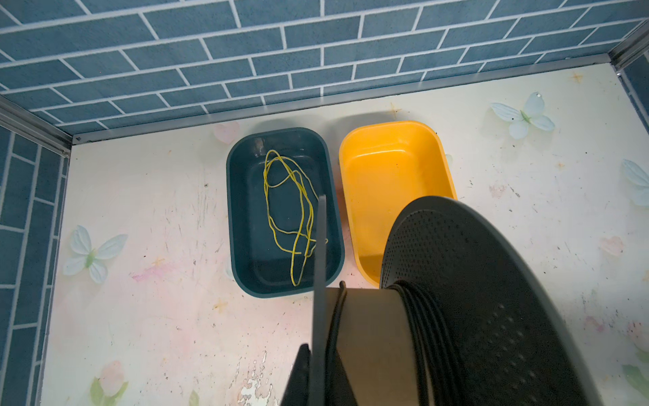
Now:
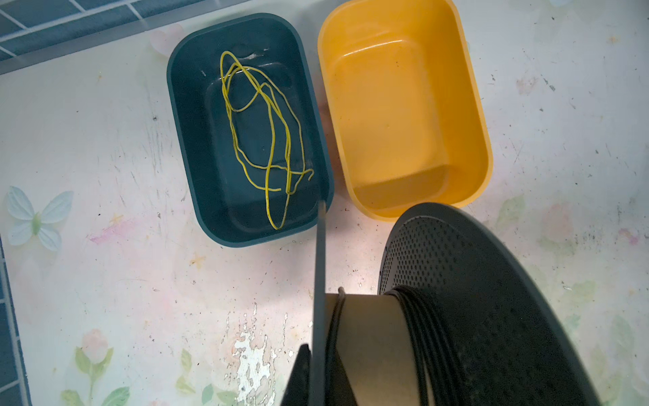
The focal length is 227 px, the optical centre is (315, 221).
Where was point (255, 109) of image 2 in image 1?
[285, 187]
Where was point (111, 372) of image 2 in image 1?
out of view
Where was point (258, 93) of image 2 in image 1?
[289, 176]
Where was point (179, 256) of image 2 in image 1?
[205, 301]
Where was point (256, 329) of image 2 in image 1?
[263, 377]
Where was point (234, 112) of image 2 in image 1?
[269, 187]
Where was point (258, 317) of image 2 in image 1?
[266, 366]
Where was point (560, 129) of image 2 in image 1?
[527, 226]
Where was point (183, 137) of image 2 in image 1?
[231, 206]
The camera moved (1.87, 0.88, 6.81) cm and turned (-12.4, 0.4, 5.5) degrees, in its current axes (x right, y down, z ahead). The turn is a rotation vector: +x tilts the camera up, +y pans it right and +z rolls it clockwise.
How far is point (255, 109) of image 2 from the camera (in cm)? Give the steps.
Match in image 1: (285, 187)
Lens distortion: small, but non-square pixels can throw off triangulation
Estimated depth ≈ 32.4 cm
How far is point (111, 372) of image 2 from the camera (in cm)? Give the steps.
Match in image 1: out of view, so can't triangulate
Estimated depth ≈ 33.1 cm
